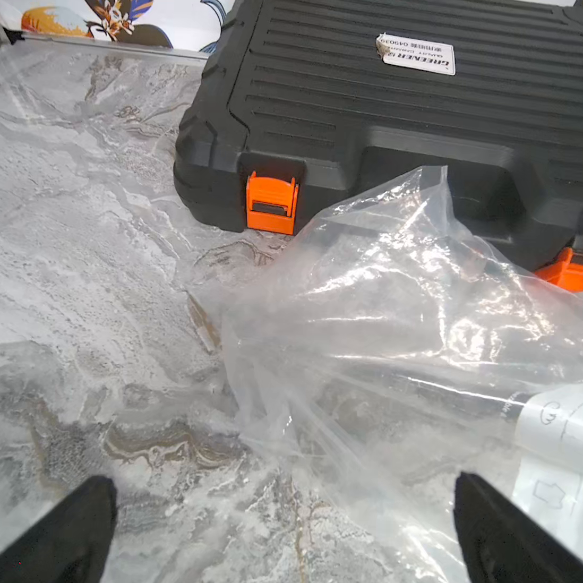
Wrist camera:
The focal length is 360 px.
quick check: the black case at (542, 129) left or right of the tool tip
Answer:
From the hand's current position, the black case is to the right.
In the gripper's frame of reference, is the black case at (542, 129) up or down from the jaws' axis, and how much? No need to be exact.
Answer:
In gripper coordinates, the vertical correction needed to align with the black case at (542, 129) is 7 cm up.
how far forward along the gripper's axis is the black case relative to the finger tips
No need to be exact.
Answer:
The remaining forward travel before the fingers are even with the black case is 22 cm.
